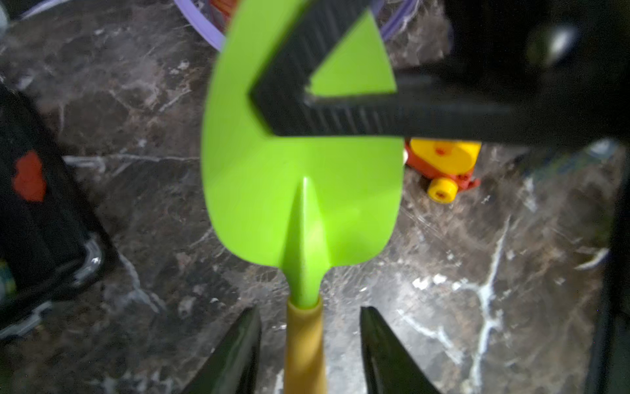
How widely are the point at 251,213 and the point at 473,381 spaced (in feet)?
0.851

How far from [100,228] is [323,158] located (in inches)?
8.55

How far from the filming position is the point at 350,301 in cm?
20.9

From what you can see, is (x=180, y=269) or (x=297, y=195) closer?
(x=297, y=195)

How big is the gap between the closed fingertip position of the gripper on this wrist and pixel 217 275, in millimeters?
136

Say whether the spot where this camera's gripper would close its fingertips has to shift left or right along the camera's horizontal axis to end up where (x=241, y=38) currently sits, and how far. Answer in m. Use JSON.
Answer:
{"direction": "left", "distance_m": 0.017}

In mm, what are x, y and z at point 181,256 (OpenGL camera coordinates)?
(-117, -56, -201)

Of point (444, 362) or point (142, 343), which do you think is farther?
point (444, 362)

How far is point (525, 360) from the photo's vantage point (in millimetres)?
214

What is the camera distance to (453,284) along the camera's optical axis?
23.0 centimetres

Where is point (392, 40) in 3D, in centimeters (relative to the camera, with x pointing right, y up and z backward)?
(13.3, 22.5, -35.2)

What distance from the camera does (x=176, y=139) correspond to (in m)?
0.240

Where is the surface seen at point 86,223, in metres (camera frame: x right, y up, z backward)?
(-0.178, -0.024, -0.176)

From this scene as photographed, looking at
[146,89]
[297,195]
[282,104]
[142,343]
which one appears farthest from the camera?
[146,89]

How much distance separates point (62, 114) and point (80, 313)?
0.626 ft

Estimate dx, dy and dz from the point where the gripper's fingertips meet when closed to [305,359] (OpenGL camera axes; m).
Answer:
(-0.002, -0.019, -0.002)

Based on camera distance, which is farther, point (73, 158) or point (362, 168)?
point (73, 158)

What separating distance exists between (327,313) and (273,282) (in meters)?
0.057

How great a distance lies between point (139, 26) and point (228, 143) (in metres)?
0.347

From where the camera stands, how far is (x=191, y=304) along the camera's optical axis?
0.189 meters

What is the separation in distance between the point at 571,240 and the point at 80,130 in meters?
0.571

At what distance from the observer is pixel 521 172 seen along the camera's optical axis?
29.5 centimetres

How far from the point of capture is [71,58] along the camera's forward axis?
255mm

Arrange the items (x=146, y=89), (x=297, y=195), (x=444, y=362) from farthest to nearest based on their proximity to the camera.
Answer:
(x=146, y=89) > (x=444, y=362) > (x=297, y=195)

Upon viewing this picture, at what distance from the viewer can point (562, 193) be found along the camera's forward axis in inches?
11.57

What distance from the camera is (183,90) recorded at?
262 mm

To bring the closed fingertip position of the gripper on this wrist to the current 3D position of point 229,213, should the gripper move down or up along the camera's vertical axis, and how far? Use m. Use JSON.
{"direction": "up", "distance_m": 0.042}
